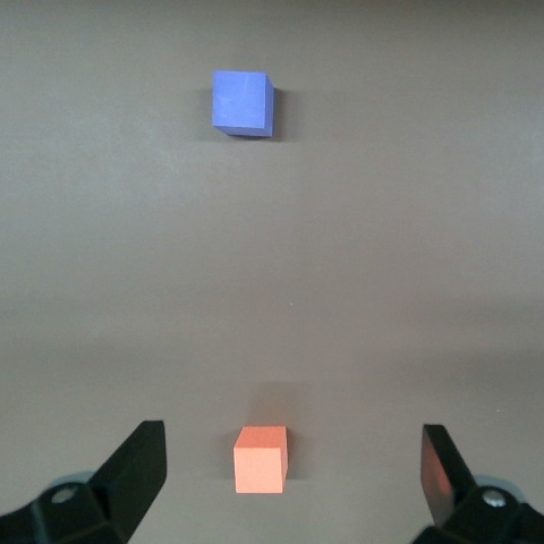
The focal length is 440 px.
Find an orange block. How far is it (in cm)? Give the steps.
Position in the image: (260, 450)
Edge pixels: (260, 426), (260, 492)
Span in pixels = 492 - 426 = 66 px
Actual span ~ 8.3 cm
Depth = focal length * actual span / span in pixels = 440 * 8.3 / 66 = 55.3 cm
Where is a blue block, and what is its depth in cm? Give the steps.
Position in the image: (241, 93)
Edge pixels: (242, 134), (244, 71)
Span in pixels = sqrt((244 - 242)**2 + (134 - 71)**2) = 63 px
Actual span ~ 6.8 cm
Depth = focal length * actual span / span in pixels = 440 * 6.8 / 63 = 47.5 cm
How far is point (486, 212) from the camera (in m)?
0.56
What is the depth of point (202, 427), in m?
0.61
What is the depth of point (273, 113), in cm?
54.6
